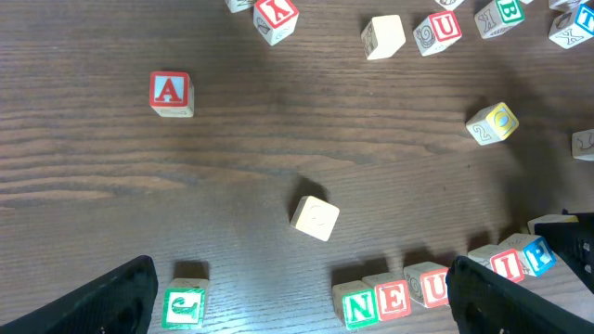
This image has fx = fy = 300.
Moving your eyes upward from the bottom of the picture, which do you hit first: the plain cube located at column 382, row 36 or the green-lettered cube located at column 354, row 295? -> The green-lettered cube
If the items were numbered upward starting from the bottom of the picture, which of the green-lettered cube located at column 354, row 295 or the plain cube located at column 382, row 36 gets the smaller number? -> The green-lettered cube
